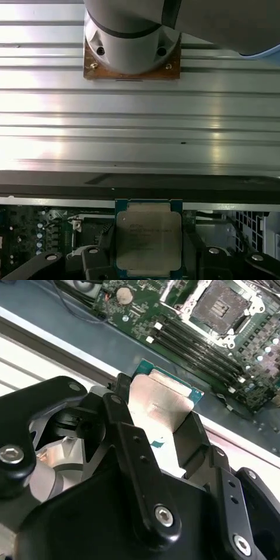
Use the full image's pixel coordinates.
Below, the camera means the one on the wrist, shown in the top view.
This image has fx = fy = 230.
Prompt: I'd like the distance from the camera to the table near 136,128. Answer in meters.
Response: 0.38m

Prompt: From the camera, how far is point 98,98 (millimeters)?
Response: 384mm

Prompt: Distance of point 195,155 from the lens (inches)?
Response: 15in

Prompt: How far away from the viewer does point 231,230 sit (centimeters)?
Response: 36cm

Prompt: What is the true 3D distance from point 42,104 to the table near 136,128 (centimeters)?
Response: 16cm

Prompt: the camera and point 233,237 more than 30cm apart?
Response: yep

